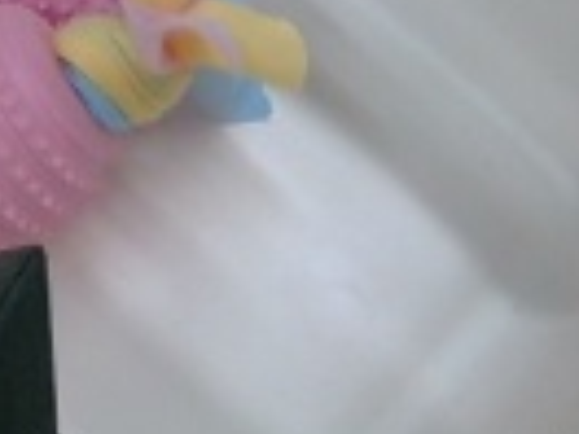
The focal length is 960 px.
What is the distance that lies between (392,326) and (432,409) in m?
0.023

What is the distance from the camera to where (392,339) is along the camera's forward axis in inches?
9.63

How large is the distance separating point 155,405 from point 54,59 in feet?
0.286

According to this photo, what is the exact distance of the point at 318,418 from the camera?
23.6 centimetres

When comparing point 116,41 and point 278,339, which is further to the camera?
point 278,339

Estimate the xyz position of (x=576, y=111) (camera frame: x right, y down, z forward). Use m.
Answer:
(0.072, -0.026, 0.247)

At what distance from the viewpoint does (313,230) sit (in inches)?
10.00

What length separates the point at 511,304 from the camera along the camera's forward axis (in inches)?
9.77

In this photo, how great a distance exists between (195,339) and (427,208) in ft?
0.234

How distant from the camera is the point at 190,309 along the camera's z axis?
24.4cm

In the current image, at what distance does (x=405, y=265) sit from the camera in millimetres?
252

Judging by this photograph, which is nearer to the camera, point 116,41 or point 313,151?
point 116,41

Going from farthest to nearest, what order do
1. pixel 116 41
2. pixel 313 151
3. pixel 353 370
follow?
pixel 313 151
pixel 353 370
pixel 116 41

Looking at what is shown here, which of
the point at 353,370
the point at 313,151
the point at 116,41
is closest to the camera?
the point at 116,41

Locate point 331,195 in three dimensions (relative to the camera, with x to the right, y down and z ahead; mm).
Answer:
(11, -5, 258)

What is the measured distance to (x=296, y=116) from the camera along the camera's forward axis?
0.868 feet

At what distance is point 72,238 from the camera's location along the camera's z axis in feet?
0.810

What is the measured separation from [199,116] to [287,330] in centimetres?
6.4

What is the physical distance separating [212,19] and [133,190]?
2.26 inches

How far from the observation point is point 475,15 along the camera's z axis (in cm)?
25.5

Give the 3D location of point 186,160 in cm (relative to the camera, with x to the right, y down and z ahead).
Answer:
(-2.8, -1.5, 25.7)

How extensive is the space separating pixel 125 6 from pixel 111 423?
100 millimetres

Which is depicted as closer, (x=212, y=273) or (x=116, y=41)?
(x=116, y=41)
